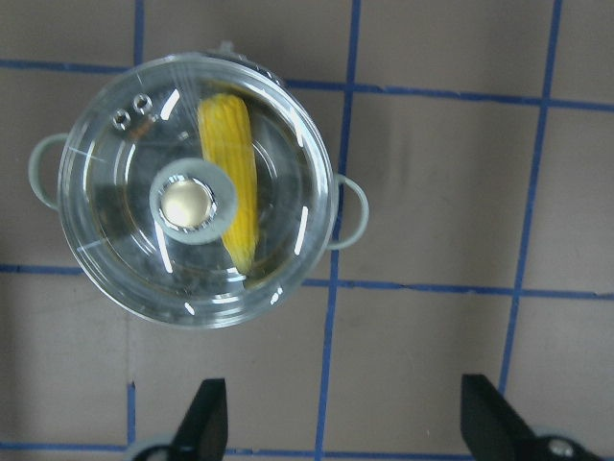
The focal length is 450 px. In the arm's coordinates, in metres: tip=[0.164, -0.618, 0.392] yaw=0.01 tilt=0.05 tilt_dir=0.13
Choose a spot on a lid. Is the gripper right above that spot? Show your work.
Lid: pixel (197, 196)
Going straight down, the gripper lands at: (309, 264)
Error right in the picture: about -0.087 m
Error up in the picture: about 0.067 m
Picture right, in the arm's axes = (cos(yaw), sin(yaw)) = (cos(0.01), sin(0.01)) = (1.000, 0.010)
Picture up, in the arm's axes = (-sin(yaw), cos(yaw)) = (-0.010, 1.000)
Move = error right * picture right + error up * picture up = -0.087 * (1.000, 0.010) + 0.067 * (-0.010, 1.000) = (-0.088, 0.066) m
Goal = tip + move = (0.164, -0.618) + (-0.088, 0.066) = (0.076, -0.552) m
Distance to move = sqrt((-0.088)^2 + 0.066^2) = 0.110 m
Lined up (within 0.02 m)? 0.110 >= 0.02, so no
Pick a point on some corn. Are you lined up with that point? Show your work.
Corn: pixel (224, 129)
Going straight down, the gripper lands at: (309, 264)
Error right in the picture: about -0.077 m
Error up in the picture: about 0.128 m
Picture right, in the arm's axes = (cos(yaw), sin(yaw)) = (cos(0.01), sin(0.01)) = (1.000, 0.010)
Picture up, in the arm's axes = (-sin(yaw), cos(yaw)) = (-0.010, 1.000)
Move = error right * picture right + error up * picture up = -0.077 * (1.000, 0.010) + 0.128 * (-0.010, 1.000) = (-0.078, 0.127) m
Goal = tip + move = (0.164, -0.618) + (-0.078, 0.127) = (0.086, -0.491) m
Distance to move = sqrt((-0.078)^2 + 0.127^2) = 0.149 m
Lined up (within 0.02 m)? 0.149 >= 0.02, so no
